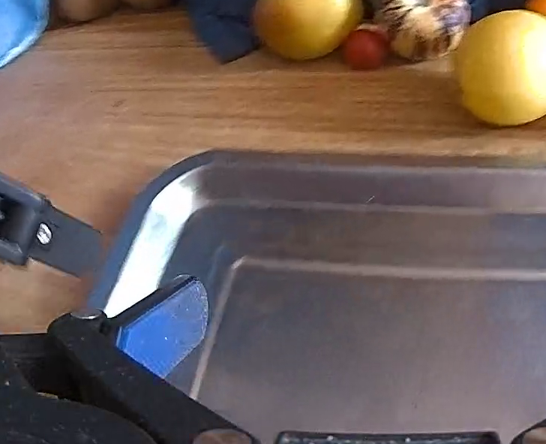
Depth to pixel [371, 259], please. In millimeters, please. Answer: 228 mm
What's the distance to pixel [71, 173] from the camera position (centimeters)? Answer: 31.3 cm
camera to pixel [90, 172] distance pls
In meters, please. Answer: 0.310 m
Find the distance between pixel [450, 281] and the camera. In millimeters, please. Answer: 211 mm
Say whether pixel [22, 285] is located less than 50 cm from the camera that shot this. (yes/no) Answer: Yes
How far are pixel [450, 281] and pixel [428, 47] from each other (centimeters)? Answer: 13.9 cm
